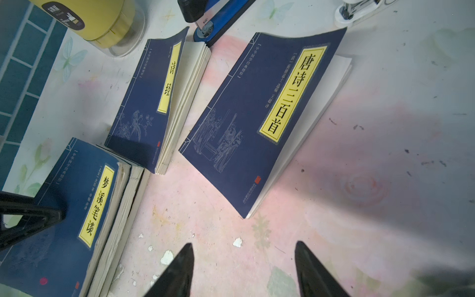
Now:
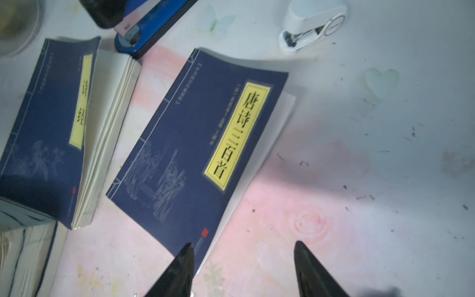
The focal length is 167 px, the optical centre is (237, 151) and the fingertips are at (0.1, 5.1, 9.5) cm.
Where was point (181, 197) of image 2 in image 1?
[238, 152]
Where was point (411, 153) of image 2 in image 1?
out of view
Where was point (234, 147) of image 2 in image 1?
[289, 105]
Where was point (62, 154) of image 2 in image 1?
[151, 119]
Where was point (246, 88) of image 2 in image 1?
[302, 54]
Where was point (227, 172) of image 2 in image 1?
[281, 126]
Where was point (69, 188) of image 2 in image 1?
[155, 143]
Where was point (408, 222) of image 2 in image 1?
out of view
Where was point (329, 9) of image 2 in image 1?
out of view
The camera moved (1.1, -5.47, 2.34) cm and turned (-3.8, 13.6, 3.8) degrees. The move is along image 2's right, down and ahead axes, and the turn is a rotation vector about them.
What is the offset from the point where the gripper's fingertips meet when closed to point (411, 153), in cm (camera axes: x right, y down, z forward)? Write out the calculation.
Same point in image 1: out of view, so can't triangulate
Depth ~ 16.5 cm
Right of the camera = (x - centre x) * depth / focal length = (411 - 237) * 16.5 / 167 = 17.2 cm
Down from the camera = (y - centre y) * depth / focal length = (153 - 151) * 16.5 / 167 = 0.2 cm
Offset = (right, down, depth) - fingertips = (17.2, 0.2, 16.5) - (0.1, 5.1, 9.5) = (17.1, -4.9, 7.0) cm
Between the fingers? no
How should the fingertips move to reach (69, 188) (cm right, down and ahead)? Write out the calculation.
Same point in image 1: (155, 143)
Lens distortion: small
Without the rotation = (155, 143) rotated by (3.8, -13.6, -3.8) degrees = (97, 137)
Shift in y = 137 - 188 = -51 px
Pixels from centre = 137 - 151 = -14 px
Depth = (focal length * move down - pixels from centre * move ahead) / shift = (167 * (-5.47) - (-14) * 2.34) / (-51) = (-913.49 - (-32.76)) / (-51) = -880.73 / (-51) = 17.3 cm
Right of the camera ~ -17.5 cm
Down from the camera ~ 3.6 cm
Offset = (right, down, depth) - fingertips = (-17.5, 3.6, 17.3) - (0.1, 5.1, 9.5) = (-17.6, -1.5, 7.8) cm
Between the fingers? no
